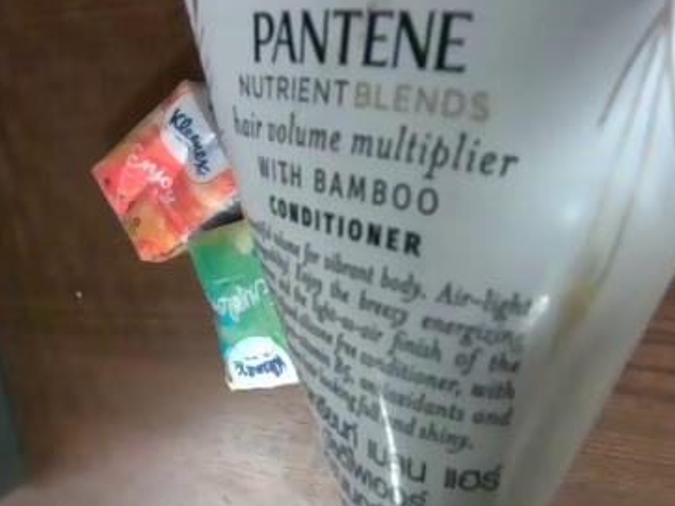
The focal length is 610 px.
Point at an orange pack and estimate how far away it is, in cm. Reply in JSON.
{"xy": [162, 175], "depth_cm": 26.9}
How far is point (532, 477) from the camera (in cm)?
6.2
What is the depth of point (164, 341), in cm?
32.7
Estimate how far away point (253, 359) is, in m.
0.264
